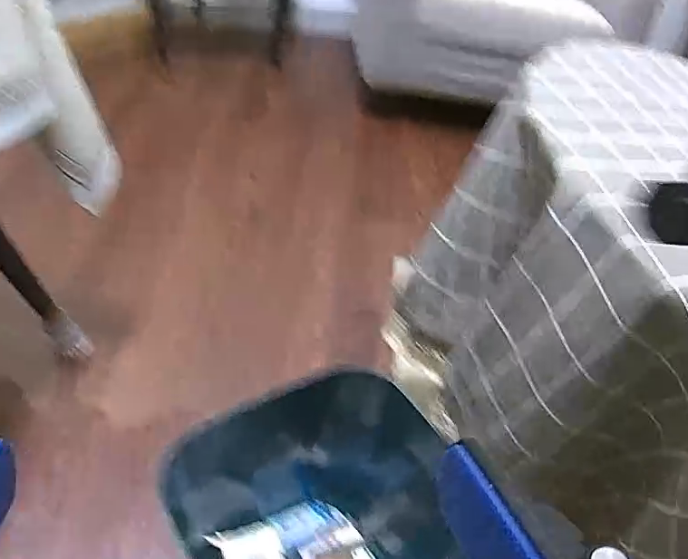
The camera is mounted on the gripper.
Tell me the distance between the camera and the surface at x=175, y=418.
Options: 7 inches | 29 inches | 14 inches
29 inches
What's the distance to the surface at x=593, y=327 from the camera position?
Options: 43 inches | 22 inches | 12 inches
12 inches
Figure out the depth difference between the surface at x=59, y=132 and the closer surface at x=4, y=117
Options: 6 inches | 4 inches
4 inches
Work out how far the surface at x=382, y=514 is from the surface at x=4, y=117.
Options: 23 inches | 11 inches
23 inches
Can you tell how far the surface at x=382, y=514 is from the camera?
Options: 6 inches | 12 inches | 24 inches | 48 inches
24 inches
